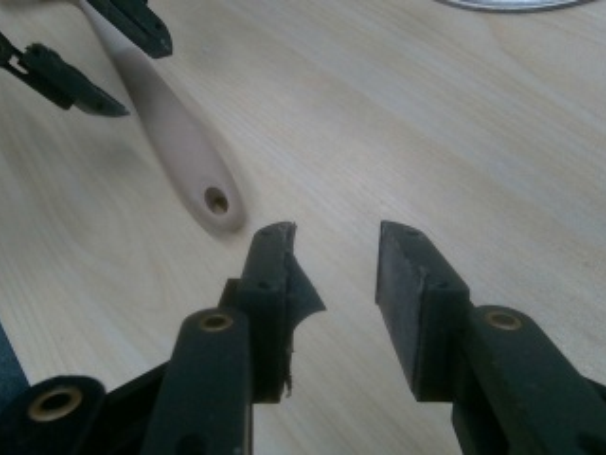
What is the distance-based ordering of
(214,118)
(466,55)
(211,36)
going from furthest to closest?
(211,36) > (214,118) > (466,55)

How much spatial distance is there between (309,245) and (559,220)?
9.1 cm

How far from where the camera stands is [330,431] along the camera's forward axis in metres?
0.138

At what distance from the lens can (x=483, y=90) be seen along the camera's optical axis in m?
0.173

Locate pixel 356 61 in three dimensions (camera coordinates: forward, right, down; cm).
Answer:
(19.5, 2.6, -7.8)

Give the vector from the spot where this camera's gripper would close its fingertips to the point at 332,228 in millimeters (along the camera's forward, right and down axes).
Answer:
(53, 4, -6)

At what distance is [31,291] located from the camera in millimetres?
190

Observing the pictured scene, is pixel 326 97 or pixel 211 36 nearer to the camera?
pixel 326 97

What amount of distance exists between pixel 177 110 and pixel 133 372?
0.406ft

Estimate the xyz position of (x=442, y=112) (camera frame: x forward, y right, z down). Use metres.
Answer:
(0.174, 0.059, -0.048)

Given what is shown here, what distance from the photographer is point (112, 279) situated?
0.596 feet

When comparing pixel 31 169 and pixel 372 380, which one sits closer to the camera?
pixel 372 380

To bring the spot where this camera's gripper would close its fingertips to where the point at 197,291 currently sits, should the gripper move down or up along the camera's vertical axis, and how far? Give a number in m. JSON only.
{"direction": "down", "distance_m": 0.020}

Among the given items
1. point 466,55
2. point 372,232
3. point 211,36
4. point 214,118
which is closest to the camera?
point 372,232

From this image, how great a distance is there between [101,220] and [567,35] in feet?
0.733

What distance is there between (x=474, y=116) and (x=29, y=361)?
0.216 m

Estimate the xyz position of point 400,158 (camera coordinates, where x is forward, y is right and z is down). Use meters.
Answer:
(0.170, 0.040, -0.029)

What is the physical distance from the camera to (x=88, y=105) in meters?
0.162

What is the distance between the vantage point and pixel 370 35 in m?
0.199

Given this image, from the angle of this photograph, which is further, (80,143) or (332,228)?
(80,143)

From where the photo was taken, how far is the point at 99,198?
202 mm

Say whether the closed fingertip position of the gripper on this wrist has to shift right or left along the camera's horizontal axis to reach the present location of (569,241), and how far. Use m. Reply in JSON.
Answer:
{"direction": "right", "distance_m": 0.085}

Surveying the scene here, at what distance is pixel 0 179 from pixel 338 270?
197 mm

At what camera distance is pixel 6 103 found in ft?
0.815

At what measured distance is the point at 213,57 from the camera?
21.9cm

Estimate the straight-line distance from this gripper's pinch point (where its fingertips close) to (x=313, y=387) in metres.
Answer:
0.060
